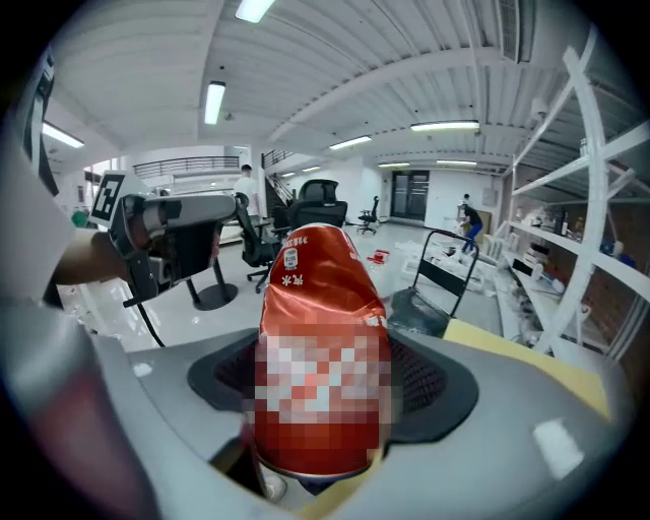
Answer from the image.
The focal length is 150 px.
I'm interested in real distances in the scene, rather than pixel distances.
line length pixel x=449, y=277 to pixel x=257, y=295: 1.93 m.
depth to pixel x=231, y=182: 5.81 m.
lens-to-pixel x=258, y=131 distance: 3.00 m.
spatial distance pixel x=231, y=182 to pixel x=205, y=283: 6.10 m.
direct distance pixel x=258, y=131–pixel x=351, y=198: 3.72 m.
